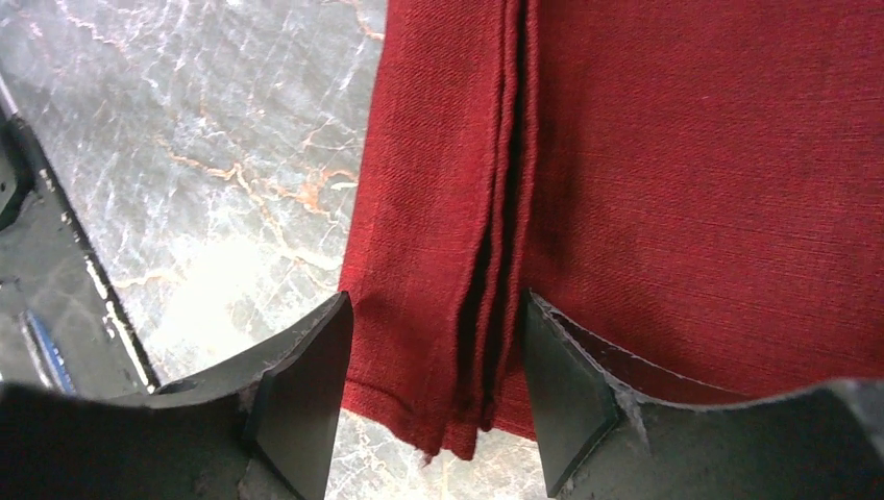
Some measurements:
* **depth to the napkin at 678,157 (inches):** 5.1
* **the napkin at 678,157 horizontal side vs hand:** right
